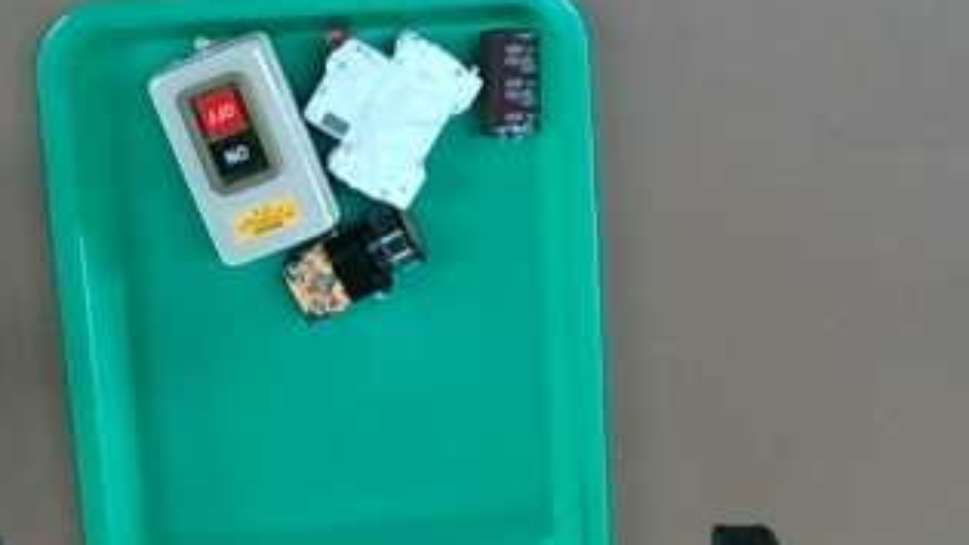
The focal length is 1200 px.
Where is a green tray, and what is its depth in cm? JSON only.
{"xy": [386, 466], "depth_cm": 62.3}
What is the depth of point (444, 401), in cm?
61.9
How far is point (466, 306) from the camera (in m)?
0.612
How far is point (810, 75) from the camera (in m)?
0.607
